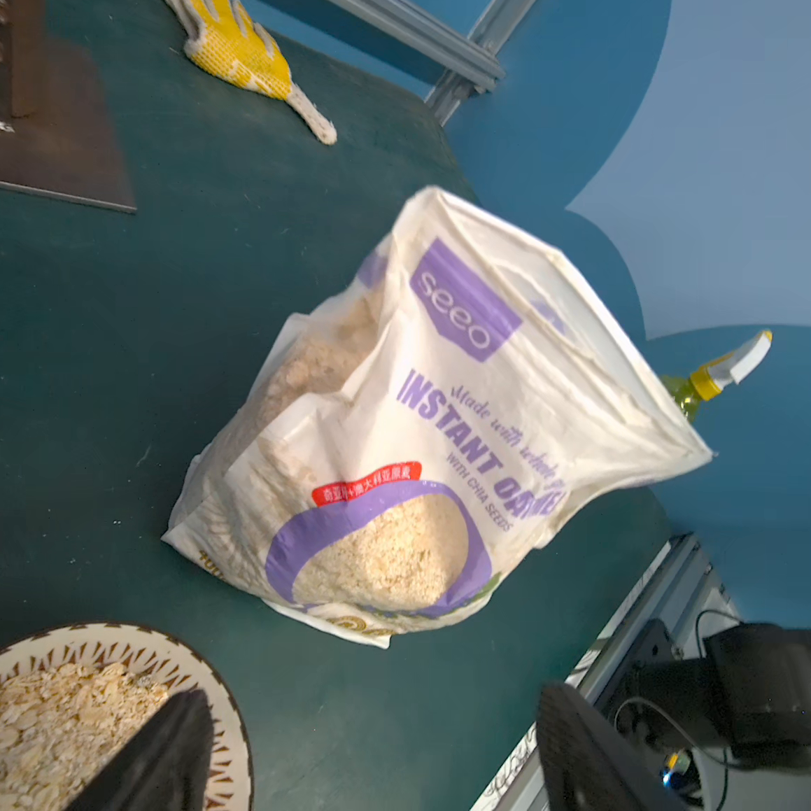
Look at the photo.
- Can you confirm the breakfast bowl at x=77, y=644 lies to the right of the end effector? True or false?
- False
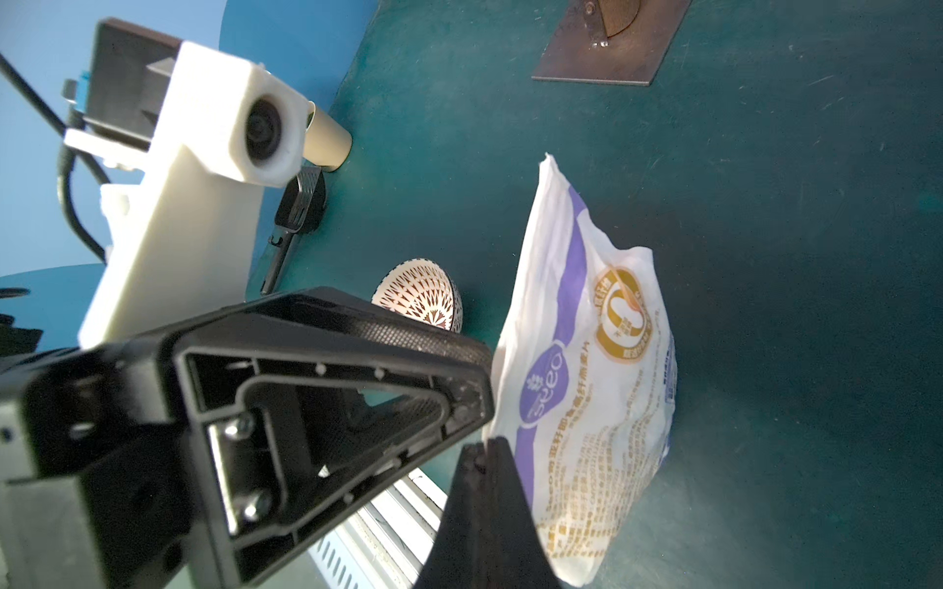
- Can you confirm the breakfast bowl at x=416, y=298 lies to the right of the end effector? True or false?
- False
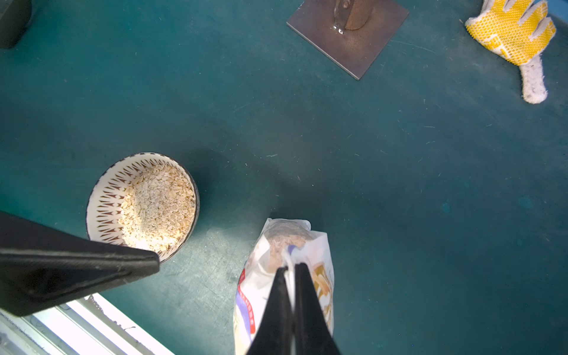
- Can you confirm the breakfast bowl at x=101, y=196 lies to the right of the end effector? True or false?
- False
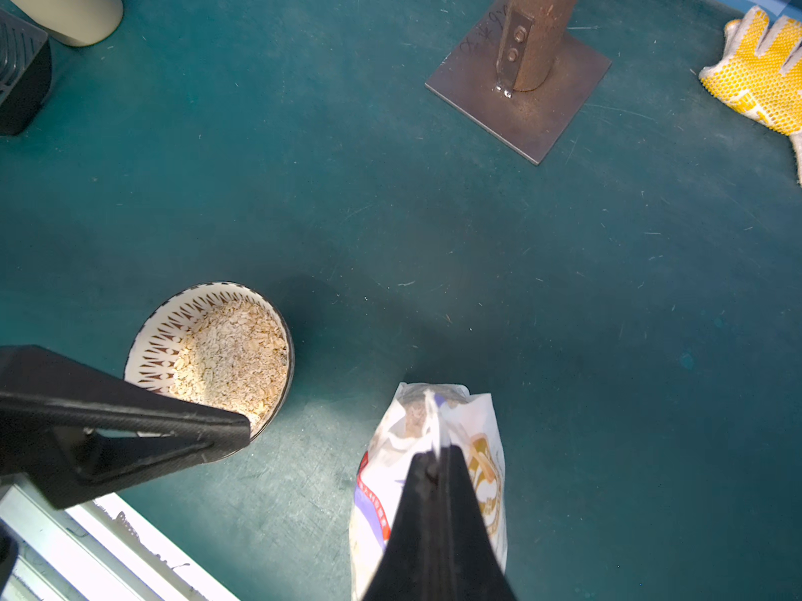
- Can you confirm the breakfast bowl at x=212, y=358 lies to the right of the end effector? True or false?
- False
